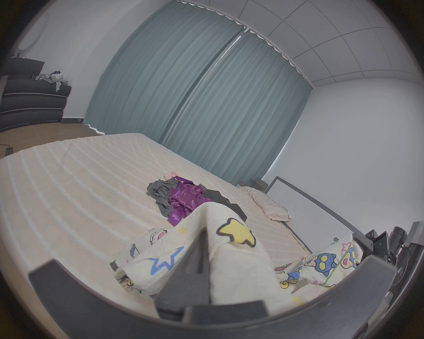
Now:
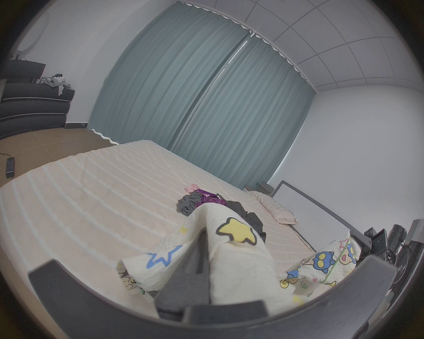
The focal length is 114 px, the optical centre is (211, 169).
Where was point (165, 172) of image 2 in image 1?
[147, 160]
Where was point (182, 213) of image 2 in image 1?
[151, 197]
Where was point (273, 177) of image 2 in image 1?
[268, 173]
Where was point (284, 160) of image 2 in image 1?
[279, 156]
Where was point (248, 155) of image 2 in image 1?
[241, 149]
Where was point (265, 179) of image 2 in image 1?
[260, 176]
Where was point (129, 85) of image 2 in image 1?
[123, 81]
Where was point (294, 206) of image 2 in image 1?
[288, 202]
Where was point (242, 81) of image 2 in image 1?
[234, 76]
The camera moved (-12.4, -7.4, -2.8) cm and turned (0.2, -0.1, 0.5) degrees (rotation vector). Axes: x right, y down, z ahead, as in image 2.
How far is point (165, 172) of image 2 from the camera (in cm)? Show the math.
Same point in image 1: (147, 160)
Lens distortion: too large to triangulate
Depth by eye ≈ 75.5 cm
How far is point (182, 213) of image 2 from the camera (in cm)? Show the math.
Same point in image 1: (151, 197)
Lens distortion: too large to triangulate
Depth by eye ≈ 47.8 cm
